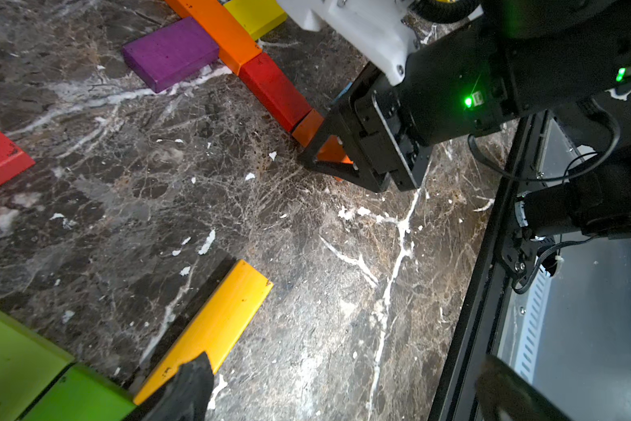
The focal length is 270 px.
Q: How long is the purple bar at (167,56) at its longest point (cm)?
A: 6.1 centimetres
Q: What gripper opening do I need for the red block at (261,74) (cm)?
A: 3.2 centimetres
